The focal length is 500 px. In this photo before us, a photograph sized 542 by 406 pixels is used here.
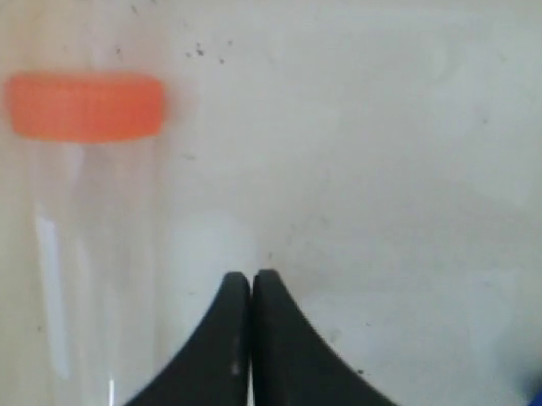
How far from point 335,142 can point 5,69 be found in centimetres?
9.0

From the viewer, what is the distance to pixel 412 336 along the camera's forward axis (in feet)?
0.430

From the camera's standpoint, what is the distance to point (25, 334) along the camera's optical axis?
15.9 cm

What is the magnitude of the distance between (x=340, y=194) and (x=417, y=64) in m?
0.035

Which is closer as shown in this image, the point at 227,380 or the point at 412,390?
the point at 227,380

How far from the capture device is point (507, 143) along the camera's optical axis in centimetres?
11.4

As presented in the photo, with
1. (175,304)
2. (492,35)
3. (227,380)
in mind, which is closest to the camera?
(227,380)

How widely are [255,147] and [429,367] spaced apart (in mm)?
70

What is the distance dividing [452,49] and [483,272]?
0.171 feet

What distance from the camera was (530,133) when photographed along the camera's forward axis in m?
0.113

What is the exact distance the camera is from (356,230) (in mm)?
127

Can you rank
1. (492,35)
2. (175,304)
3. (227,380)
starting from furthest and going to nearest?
(175,304), (492,35), (227,380)

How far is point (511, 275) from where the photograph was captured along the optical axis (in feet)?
0.399

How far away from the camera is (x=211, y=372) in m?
0.077

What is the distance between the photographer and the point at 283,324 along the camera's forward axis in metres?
0.093

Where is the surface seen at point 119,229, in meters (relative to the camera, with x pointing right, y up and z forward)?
(-0.043, -0.008, 0.142)

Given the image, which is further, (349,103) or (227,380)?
(349,103)

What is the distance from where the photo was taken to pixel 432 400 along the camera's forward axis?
5.28 inches

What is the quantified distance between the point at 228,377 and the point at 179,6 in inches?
3.50

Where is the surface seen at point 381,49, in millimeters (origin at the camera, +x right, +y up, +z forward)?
(25, 35, 114)

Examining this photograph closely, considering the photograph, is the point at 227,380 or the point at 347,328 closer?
the point at 227,380

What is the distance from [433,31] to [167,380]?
0.292 ft

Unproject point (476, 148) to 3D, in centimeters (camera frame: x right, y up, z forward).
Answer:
(4.6, 1.2, 11.6)
